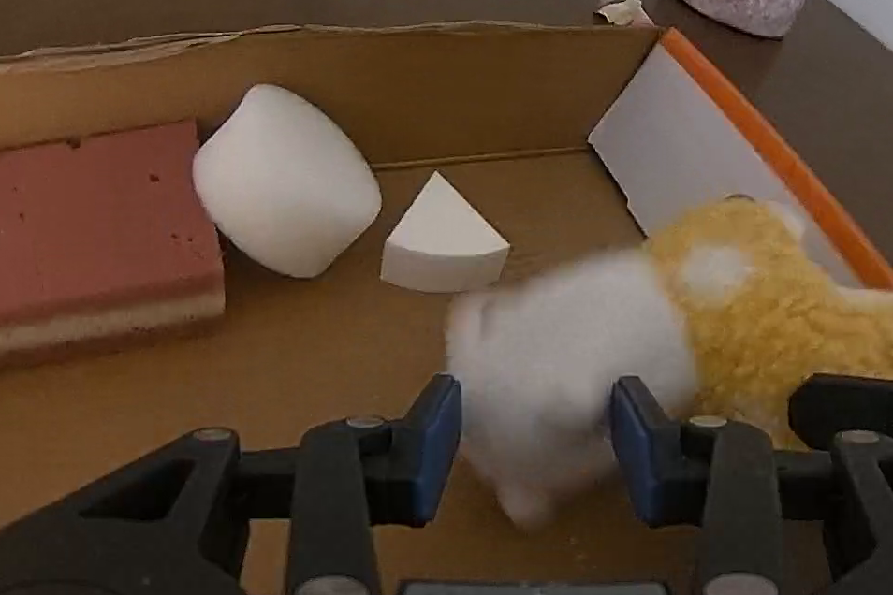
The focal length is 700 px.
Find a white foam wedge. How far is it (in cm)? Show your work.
Location: (442, 249)
Opposite edges: (400, 219), (492, 284)
Span in pixels = sqrt((492 - 400)^2 + (284 - 219)^2) = 113 px
Actual span: about 4.1 cm
Depth = focal length * actual span / span in pixels = 700 * 4.1 / 113 = 25.4 cm
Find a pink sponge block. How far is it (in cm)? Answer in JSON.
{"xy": [72, 239], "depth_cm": 17.8}
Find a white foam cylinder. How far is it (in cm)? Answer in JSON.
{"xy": [287, 179], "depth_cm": 20.6}
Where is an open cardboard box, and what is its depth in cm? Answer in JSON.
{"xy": [451, 118], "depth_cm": 27.9}
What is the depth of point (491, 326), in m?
0.169
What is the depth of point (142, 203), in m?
0.195
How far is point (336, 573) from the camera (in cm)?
6.1
